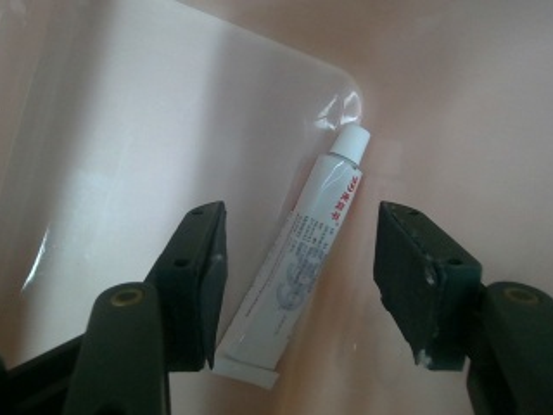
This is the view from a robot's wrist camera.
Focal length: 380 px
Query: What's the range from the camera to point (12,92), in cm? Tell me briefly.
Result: The estimated depth of point (12,92) from the camera is 14.4 cm.
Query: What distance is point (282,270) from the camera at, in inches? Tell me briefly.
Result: Point (282,270) appears at a camera distance of 6.8 in.
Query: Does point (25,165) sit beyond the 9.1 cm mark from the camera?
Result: Yes
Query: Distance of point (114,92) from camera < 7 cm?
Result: No
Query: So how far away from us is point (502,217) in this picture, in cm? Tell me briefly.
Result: Point (502,217) has a depth from the camera of 10.6 cm.
